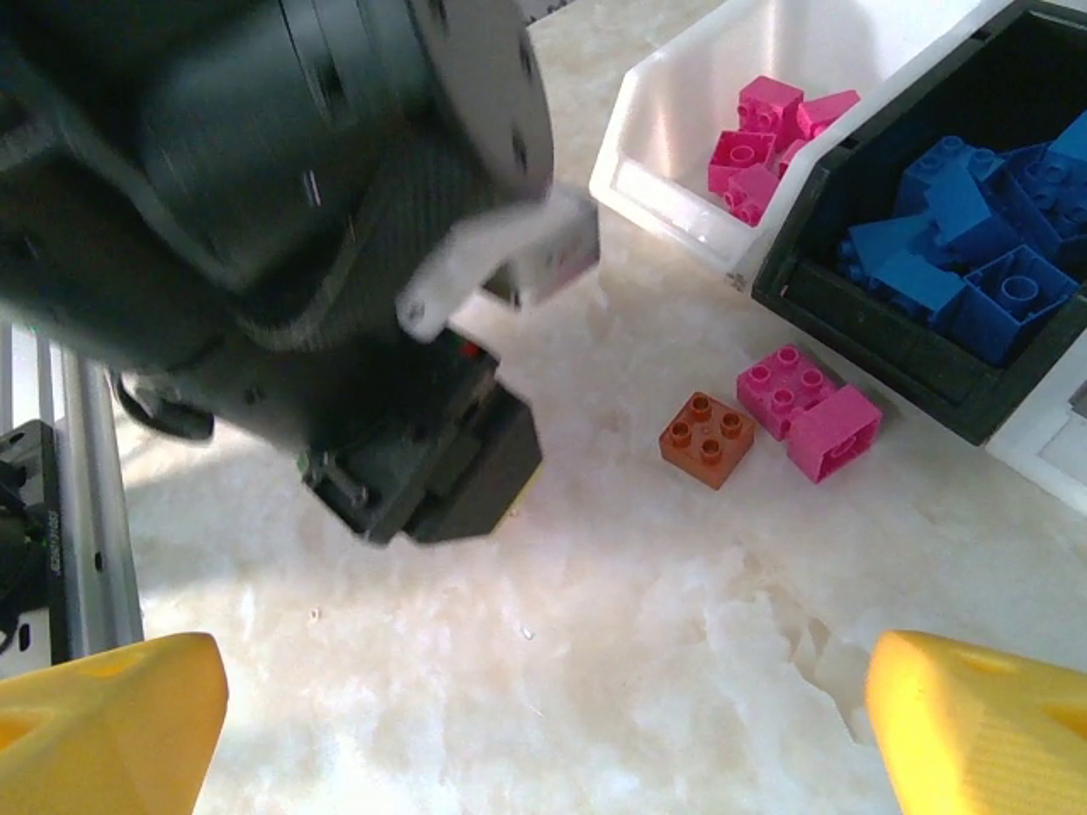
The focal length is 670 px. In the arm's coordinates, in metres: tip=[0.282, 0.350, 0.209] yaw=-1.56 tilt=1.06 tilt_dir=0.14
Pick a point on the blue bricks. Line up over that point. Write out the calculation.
Blue bricks: at (968, 255)
Where the gripper would land: (667, 786)
Error right in the picture: about 0.157 m
Error up in the picture: about 0.194 m
Picture right, in the arm's axes = (cos(yaw), sin(yaw)) = (cos(-1.56), sin(-1.56)) = (0.011, -1.000)
Picture up, in the arm's axes = (-sin(yaw), cos(yaw)) = (1.000, 0.011)
Move = error right * picture right + error up * picture up = 0.157 * (0.011, -1.000) + 0.194 * (1.000, 0.011) = (0.196, -0.155) m
Target = tip + move = (0.282, 0.350) + (0.196, -0.155) = (0.478, 0.195) m
Length of the move = sqrt(0.196^2 + (-0.155)^2) = 0.250 m
Lined up before moving (within 0.02 m)? 0.250 >= 0.02, so no
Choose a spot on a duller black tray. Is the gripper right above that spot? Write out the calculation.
Duller black tray: at (868, 350)
Where the gripper would land: (667, 786)
Error right in the picture: about 0.108 m
Error up in the picture: about 0.159 m
Picture right, in the arm's axes = (cos(yaw), sin(yaw)) = (cos(-1.56), sin(-1.56)) = (0.011, -1.000)
Picture up, in the arm's axes = (-sin(yaw), cos(yaw)) = (1.000, 0.011)
Move = error right * picture right + error up * picture up = 0.108 * (0.011, -1.000) + 0.159 * (1.000, 0.011) = (0.160, -0.106) m
Target = tip + move = (0.282, 0.350) + (0.160, -0.106) = (0.442, 0.244) m
Length of the move = sqrt(0.160^2 + (-0.106)^2) = 0.192 m
Lined up (within 0.02 m)? 0.192 >= 0.02, so no
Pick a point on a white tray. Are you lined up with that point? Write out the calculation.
White tray: at (671, 150)
Where the gripper would land: (667, 786)
Error right in the picture: about 0.043 m
Error up in the picture: about 0.335 m
Picture right, in the arm's axes = (cos(yaw), sin(yaw)) = (cos(-1.56), sin(-1.56)) = (0.011, -1.000)
Picture up, in the arm's axes = (-sin(yaw), cos(yaw)) = (1.000, 0.011)
Move = error right * picture right + error up * picture up = 0.043 * (0.011, -1.000) + 0.335 * (1.000, 0.011) = (0.335, -0.039) m
Target = tip + move = (0.282, 0.350) + (0.335, -0.039) = (0.617, 0.311) m
Length of the move = sqrt(0.335^2 + (-0.039)^2) = 0.337 m
Lined up (within 0.02 m)? 0.337 >= 0.02, so no
